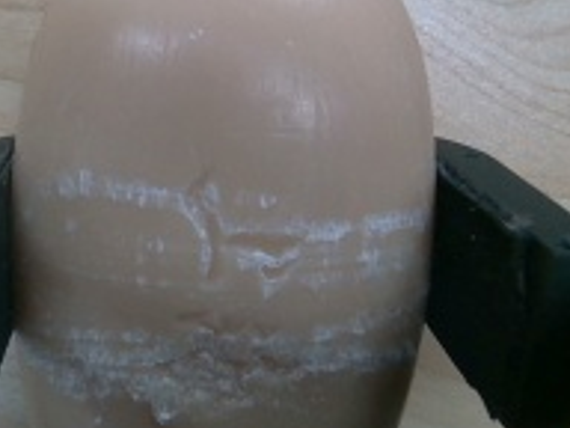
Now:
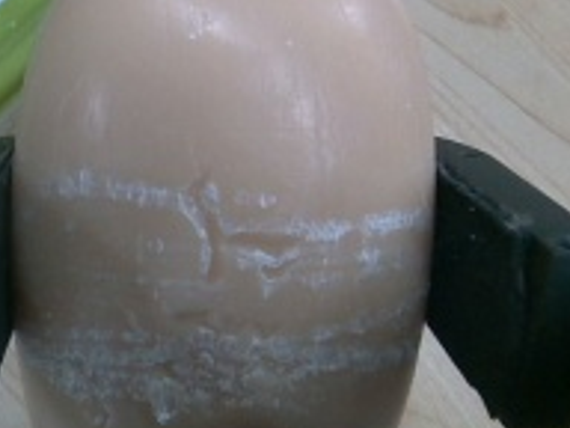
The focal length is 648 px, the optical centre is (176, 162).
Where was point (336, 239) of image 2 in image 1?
moved
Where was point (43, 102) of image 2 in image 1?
moved
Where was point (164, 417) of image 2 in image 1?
moved
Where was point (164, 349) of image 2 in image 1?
moved
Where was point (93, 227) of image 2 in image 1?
moved
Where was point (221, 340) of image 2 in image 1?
moved
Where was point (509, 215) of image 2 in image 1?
on the gripper
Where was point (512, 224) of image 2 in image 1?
on the gripper
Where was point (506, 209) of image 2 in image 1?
on the gripper
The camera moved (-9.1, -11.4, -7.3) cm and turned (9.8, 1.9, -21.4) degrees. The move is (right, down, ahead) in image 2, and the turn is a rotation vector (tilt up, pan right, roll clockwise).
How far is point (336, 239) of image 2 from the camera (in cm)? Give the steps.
Same point in image 1: it moved, so can't triangulate
Depth by eye: about 7.2 cm
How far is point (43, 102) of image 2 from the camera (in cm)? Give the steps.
Same point in image 1: it moved, so can't triangulate
Depth by eye: about 7.7 cm
